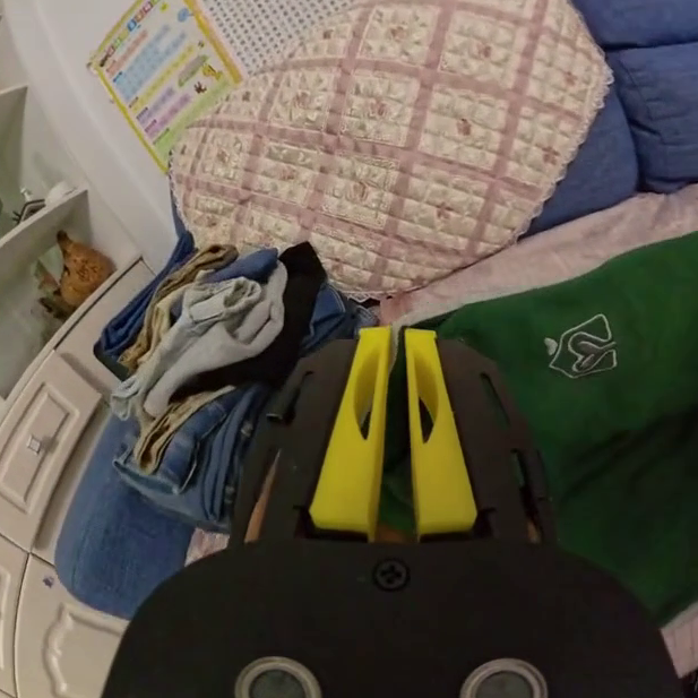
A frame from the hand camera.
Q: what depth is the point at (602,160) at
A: Around 51.6 cm.
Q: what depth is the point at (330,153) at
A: Around 69.0 cm.
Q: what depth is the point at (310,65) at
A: Around 60.7 cm.
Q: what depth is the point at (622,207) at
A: Around 56.6 cm.
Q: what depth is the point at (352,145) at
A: Around 65.7 cm.
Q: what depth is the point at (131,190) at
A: Around 131.7 cm.
